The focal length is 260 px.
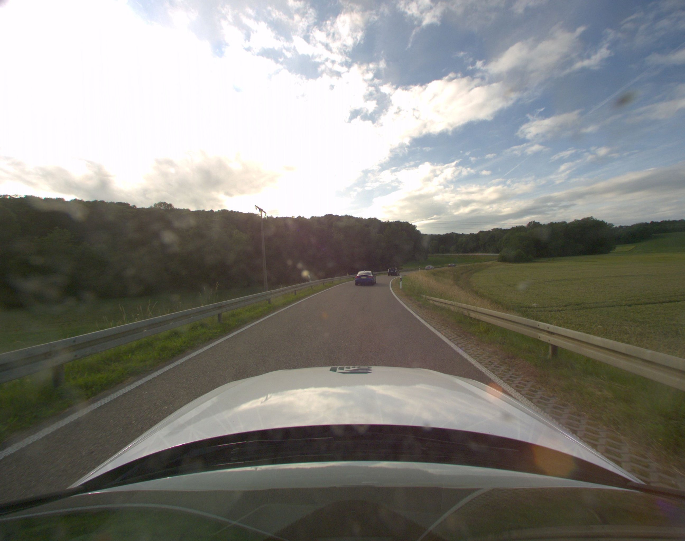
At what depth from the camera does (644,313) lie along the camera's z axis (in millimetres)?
22938

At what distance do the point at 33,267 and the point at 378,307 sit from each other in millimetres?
107085

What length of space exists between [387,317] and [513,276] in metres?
65.4

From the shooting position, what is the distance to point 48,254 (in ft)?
239

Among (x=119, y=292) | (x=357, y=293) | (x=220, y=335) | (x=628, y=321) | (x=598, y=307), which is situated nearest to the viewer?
(x=220, y=335)

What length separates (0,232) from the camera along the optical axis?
243ft

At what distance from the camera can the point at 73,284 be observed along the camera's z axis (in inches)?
2898

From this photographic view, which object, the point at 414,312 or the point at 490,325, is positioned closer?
the point at 490,325

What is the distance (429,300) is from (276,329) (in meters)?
7.12

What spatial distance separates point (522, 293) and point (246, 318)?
139 feet

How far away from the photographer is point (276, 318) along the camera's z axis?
8.27m

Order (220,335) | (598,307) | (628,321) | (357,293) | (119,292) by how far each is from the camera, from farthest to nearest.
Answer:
(119,292), (598,307), (628,321), (357,293), (220,335)

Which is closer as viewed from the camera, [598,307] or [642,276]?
[598,307]

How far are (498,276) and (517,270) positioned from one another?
2099 centimetres

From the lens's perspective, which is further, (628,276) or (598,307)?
(628,276)

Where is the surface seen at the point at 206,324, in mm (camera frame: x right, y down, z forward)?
(-3788, 1470, 6883)

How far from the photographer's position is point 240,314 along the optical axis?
8.49 metres

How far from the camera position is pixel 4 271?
73.7 m

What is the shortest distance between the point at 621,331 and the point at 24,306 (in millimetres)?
121980

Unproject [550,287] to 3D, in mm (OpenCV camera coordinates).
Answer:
(33244, 3023, 41941)

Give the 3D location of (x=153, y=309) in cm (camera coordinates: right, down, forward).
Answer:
(-4123, 851, 5460)

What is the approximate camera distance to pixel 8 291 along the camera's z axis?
69832mm

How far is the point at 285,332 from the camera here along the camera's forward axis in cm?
631
